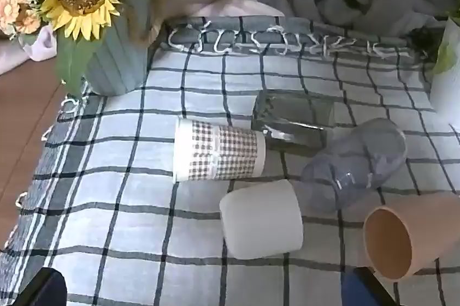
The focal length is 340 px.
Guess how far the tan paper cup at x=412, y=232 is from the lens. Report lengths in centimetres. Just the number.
24.8
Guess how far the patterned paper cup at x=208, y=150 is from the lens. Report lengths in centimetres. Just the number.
33.8
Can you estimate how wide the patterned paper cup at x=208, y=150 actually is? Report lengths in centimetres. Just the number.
5.7
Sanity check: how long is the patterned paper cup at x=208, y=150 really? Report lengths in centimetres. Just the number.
9.5
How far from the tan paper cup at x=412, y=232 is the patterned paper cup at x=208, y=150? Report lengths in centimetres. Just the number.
21.1
